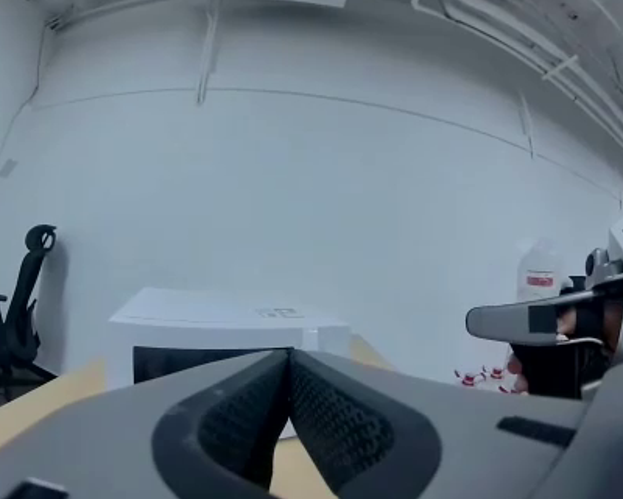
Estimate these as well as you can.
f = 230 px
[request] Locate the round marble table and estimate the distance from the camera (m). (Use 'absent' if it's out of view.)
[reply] absent
[request] Which is nearer to us in this shot, the point at (320, 50) or the oven at (228, 332)? Reply in plain English. (Use 'absent' if it's out of view.)
[reply] That would be the oven at (228, 332).
